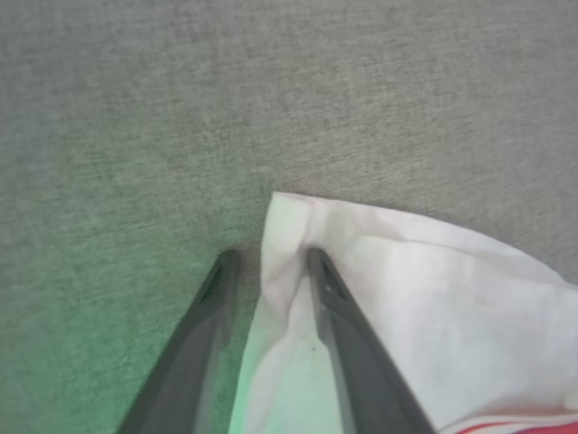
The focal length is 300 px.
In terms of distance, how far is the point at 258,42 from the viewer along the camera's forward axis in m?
0.103

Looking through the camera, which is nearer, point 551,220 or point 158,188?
point 158,188

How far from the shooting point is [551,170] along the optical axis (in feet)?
0.471

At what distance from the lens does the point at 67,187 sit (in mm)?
95

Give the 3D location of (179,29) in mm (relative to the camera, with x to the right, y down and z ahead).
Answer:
(-37, -64, 96)

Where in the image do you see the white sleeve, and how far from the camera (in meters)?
(436, 283), 0.117 meters

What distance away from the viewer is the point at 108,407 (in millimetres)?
112

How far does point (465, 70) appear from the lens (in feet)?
0.410

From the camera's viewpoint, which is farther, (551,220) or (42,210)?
(551,220)

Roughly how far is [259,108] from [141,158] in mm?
44

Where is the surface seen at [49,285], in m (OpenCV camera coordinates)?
(-0.083, 0.024, 0.099)

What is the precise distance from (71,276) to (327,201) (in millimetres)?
95

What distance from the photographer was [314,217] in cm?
11.0

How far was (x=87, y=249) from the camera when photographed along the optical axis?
100mm

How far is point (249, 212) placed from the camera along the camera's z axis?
0.111 m

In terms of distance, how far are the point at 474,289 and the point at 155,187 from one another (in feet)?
0.408

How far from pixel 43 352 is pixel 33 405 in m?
0.023
